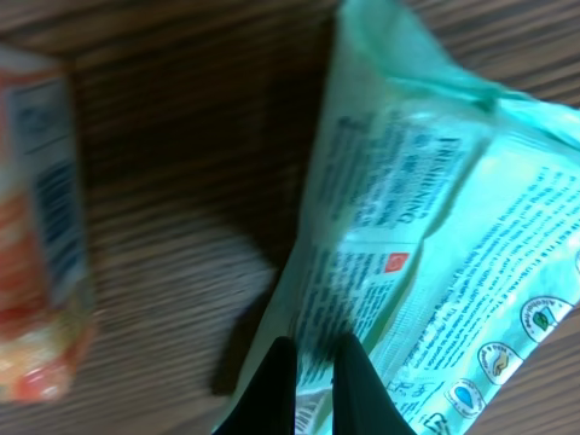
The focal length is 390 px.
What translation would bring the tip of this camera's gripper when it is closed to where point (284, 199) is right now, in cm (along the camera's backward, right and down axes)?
(-0.7, -0.5, -3.9)

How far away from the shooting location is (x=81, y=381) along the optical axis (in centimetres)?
12.7

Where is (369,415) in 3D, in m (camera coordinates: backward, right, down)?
(-0.060, 0.012, 0.031)

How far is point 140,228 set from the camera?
0.10 metres

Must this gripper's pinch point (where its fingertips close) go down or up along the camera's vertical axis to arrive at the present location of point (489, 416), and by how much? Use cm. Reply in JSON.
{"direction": "down", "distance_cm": 4.6}

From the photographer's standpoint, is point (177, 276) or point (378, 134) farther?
point (177, 276)

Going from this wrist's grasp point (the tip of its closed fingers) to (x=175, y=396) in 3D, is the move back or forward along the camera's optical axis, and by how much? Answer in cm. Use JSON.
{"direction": "forward", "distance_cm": 3.9}

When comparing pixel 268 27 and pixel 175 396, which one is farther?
pixel 175 396

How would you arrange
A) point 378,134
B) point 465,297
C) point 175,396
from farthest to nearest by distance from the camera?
point 175,396 → point 465,297 → point 378,134

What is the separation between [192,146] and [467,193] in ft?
0.21

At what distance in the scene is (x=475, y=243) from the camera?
3.67 inches

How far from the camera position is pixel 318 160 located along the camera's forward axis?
84mm

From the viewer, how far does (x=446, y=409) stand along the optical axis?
12.1 centimetres

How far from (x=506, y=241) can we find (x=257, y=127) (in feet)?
0.22

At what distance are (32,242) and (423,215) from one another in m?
0.08

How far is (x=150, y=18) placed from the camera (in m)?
0.08

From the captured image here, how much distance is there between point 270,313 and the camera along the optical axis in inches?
4.61

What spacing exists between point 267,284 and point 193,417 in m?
0.06

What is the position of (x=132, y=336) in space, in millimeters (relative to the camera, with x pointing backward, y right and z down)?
(-120, -47, 36)

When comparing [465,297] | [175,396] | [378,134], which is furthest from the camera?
[175,396]

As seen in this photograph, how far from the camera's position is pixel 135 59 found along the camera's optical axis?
0.08 meters

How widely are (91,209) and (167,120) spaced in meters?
0.03

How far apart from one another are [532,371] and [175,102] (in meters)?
0.15

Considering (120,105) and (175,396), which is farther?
(175,396)

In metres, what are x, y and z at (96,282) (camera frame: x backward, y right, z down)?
(-0.110, -0.053, 0.018)

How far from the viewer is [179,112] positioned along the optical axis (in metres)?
0.09

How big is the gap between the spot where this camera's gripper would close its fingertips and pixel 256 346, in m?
0.03
